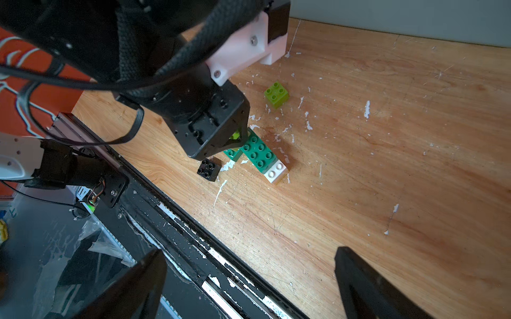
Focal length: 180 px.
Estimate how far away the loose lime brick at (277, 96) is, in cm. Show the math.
True size: about 3.6 cm
Opposite edges: (270, 86), (283, 103)
Size in pixels = sqrt((283 - 270)^2 + (103 - 86)^2) = 21 px
Distance = focal length * true size / size in pixels = 180 * 3.6 / 21 = 30.9 cm
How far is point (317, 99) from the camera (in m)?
0.307
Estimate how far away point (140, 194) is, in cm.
39.1
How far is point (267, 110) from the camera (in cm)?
33.3
